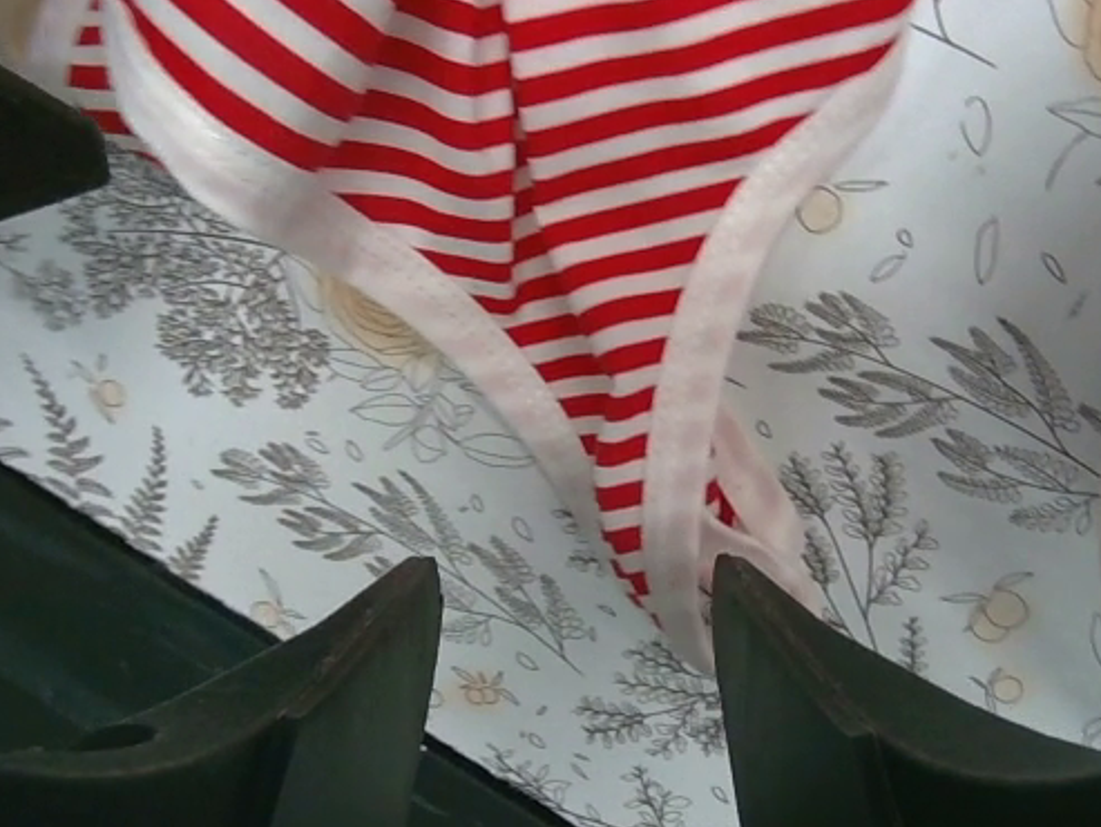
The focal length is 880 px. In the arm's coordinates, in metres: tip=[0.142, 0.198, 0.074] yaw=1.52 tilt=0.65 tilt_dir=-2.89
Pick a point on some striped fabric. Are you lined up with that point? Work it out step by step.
Striped fabric: pixel (548, 132)
Going straight down, the gripper lands at: (607, 526)
Error right in the picture ≈ -0.016 m
Error up in the picture ≈ 0.076 m
Picture right, in the arm's axes = (cos(yaw), sin(yaw)) = (cos(1.52), sin(1.52)) = (0.051, 0.999)
Picture up, in the arm's axes = (-sin(yaw), cos(yaw)) = (-0.999, 0.051)
Move = error right × picture right + error up × picture up = -0.016 × (0.051, 0.999) + 0.076 × (-0.999, 0.051) = (-0.077, -0.012) m
Goal = tip + move = (0.142, 0.198) + (-0.077, -0.012) = (0.065, 0.186) m
Length of the move = √((-0.077)² + (-0.012)²) = 0.078 m
Lined up (within 0.02 m)? 0.078 ≥ 0.02, so no
